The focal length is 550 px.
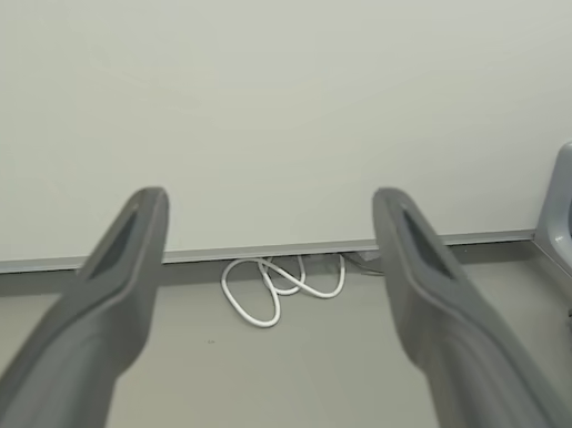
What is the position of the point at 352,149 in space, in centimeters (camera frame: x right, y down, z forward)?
(9.6, -9.4, 77.2)

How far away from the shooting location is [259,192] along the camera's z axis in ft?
2.59

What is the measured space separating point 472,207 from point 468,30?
0.29 metres

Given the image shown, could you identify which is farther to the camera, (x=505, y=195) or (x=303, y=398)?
(x=505, y=195)

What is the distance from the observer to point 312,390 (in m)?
0.72

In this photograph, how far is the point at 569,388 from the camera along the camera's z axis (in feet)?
2.40

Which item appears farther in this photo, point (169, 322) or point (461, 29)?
point (169, 322)

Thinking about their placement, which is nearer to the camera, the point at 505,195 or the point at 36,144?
the point at 36,144

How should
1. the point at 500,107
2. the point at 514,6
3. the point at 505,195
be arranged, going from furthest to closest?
1. the point at 505,195
2. the point at 500,107
3. the point at 514,6

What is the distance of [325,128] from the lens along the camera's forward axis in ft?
2.45

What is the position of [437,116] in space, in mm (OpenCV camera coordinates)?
(216, -139, 764)

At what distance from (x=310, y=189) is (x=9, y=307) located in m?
0.48

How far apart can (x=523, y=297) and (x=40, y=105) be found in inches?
30.30

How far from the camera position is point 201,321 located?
0.81 m

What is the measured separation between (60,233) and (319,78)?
427mm

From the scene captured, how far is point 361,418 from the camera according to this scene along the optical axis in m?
0.69

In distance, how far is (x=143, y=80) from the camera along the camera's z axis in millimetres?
674

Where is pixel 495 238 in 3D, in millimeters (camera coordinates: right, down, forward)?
(351, 41, 910)

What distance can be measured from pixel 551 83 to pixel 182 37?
52.2cm

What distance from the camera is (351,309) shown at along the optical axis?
84.5cm

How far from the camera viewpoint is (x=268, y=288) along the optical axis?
879 millimetres

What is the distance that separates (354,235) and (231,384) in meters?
0.29

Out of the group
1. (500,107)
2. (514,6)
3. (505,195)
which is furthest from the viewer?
(505,195)
